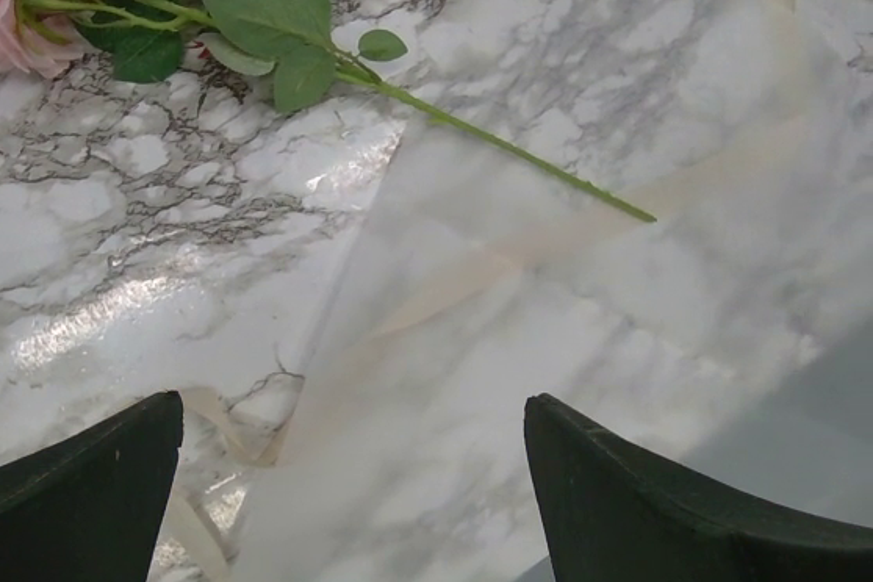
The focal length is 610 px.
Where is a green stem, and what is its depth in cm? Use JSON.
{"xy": [391, 91], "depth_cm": 38.0}
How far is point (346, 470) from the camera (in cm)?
38.8
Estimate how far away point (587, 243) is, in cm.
43.0
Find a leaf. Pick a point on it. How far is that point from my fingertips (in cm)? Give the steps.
Where the fingertips would meet: at (350, 407), depth: about 14.9 cm
Leaf: at (304, 75), depth: about 33.5 cm
Ahead = object depth - fingertip depth = 33.5 - 14.9 = 18.6 cm
Right of the fingertips: about -3.3 cm
Down from the fingertips: about -15.8 cm
Distance = sqrt(ahead^2 + right^2 + down^2) = sqrt(18.6^2 + (-3.3)^2 + (-15.8)^2) = 24.6 cm
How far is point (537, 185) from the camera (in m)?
0.418
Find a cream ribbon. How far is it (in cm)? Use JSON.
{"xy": [764, 146], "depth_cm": 47.0}
